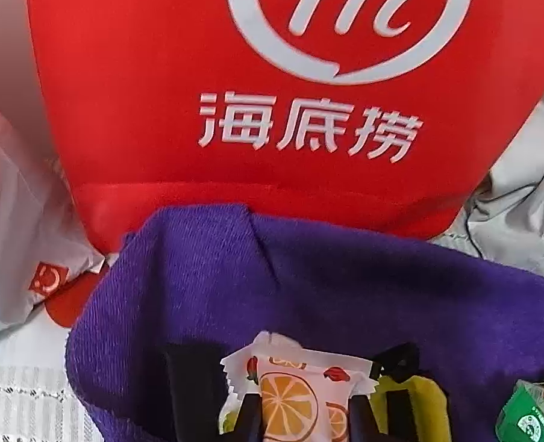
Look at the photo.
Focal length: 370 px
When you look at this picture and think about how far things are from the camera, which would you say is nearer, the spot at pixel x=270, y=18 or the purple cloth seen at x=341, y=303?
The spot at pixel x=270, y=18 is closest.
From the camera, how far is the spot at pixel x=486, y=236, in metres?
Roughly 0.251 metres from the viewpoint.
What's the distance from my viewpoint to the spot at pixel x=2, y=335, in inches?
I'd estimate 6.2 inches.
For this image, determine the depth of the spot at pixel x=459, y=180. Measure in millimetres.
The depth is 188 millimetres.
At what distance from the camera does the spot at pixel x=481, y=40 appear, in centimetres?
Roughly 12.3 centimetres.
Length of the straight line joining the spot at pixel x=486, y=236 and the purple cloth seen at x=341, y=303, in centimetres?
It's about 14.1 centimetres.
